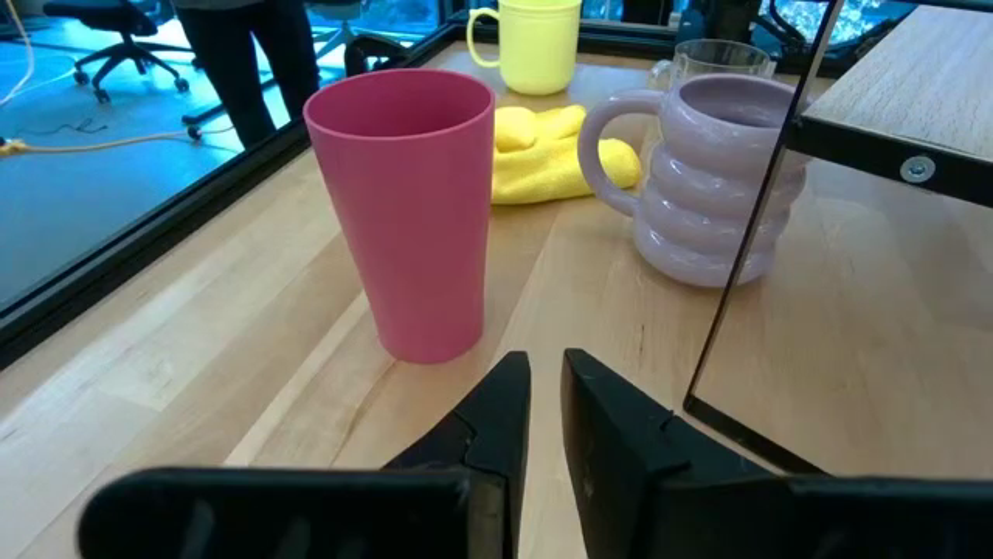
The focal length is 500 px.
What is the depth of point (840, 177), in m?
0.413
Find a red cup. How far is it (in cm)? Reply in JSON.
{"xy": [407, 204], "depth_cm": 19.8}
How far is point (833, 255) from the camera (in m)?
0.336
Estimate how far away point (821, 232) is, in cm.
35.6
